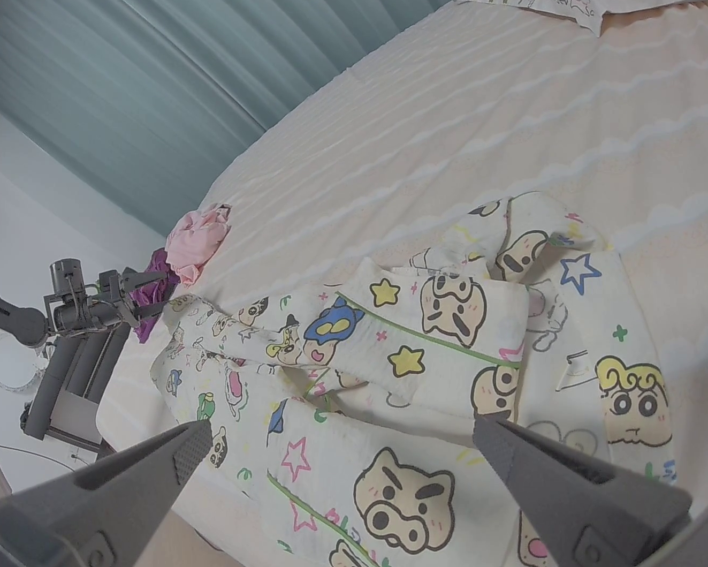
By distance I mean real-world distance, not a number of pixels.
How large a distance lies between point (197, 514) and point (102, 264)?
103.91 inches

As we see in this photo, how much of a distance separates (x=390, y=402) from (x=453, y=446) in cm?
6.5

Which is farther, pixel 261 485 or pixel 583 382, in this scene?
pixel 261 485

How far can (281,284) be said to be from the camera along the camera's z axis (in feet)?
1.114

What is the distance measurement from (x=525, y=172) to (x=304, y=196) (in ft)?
1.098

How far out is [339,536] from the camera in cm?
10.9

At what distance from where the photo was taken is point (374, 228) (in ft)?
0.918

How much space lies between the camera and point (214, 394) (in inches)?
10.90

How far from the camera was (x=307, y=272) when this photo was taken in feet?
1.033

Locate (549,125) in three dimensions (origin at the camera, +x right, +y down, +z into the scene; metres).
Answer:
(0.179, -0.142, 0.202)

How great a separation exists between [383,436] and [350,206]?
266mm

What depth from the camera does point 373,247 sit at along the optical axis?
0.266 meters

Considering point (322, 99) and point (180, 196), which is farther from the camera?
point (180, 196)

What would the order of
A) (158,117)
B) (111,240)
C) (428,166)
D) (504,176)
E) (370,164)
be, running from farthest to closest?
1. (111,240)
2. (158,117)
3. (370,164)
4. (428,166)
5. (504,176)

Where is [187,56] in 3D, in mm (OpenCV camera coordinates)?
(-917, -1291, 1124)

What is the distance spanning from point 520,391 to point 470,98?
13.57 inches

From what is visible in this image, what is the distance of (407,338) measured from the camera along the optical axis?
0.582 ft

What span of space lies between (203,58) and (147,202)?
4.567ft

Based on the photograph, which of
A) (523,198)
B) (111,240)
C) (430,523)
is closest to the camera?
(430,523)

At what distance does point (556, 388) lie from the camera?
0.117 metres

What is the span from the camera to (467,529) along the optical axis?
7.8 centimetres

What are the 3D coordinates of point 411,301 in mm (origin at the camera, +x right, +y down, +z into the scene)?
(39, 12, 185)
